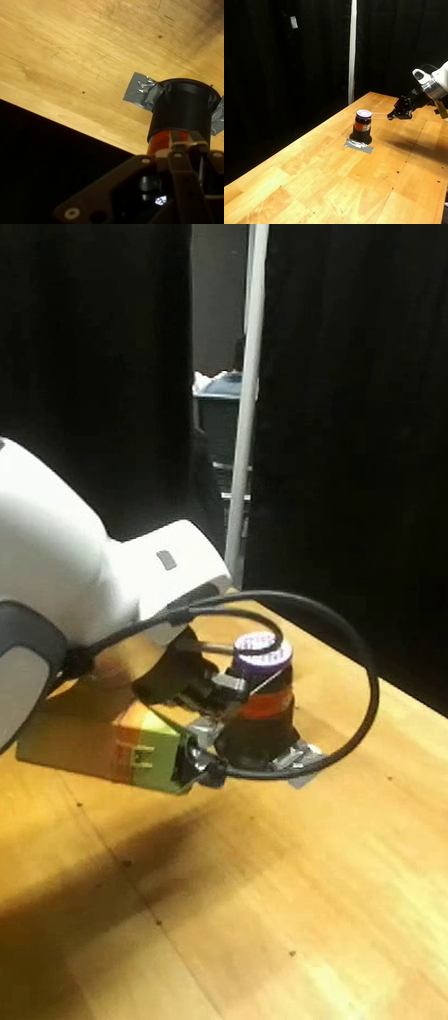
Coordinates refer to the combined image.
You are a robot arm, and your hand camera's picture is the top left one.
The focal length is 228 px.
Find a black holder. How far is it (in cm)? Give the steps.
Pixel: (182, 108)
Endpoints: (152, 108), (212, 116)
Apparent span = √((212 − 152)² + (116 − 108)²) = 61 px
Actual span ≈ 7.7 cm
Distance from the camera = focal length × actual span / apparent span = 228 × 7.7 / 61 = 28.8 cm
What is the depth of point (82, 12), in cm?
23.8
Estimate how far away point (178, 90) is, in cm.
28.7
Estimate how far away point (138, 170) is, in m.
0.111
